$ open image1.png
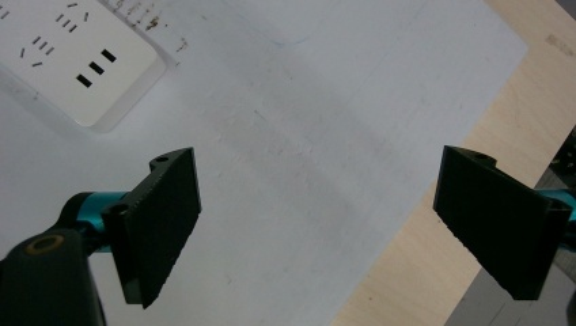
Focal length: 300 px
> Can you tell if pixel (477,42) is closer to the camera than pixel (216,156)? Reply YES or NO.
NO
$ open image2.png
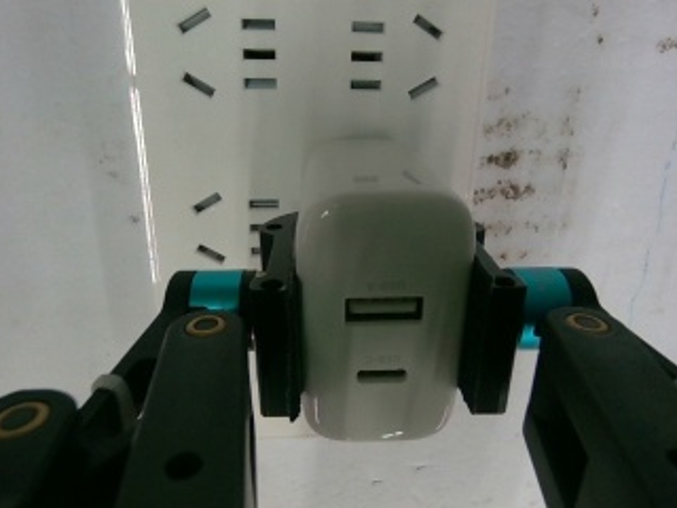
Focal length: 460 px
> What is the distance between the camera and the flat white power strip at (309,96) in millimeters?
111 millimetres
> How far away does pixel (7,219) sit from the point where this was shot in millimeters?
138 millimetres
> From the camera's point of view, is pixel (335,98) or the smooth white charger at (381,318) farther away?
pixel (335,98)
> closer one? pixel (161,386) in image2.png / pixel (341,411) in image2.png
pixel (161,386) in image2.png
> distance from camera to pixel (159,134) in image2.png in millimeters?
110 millimetres
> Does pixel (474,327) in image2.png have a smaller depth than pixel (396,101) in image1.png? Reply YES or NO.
YES
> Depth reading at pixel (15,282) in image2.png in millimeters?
146 millimetres
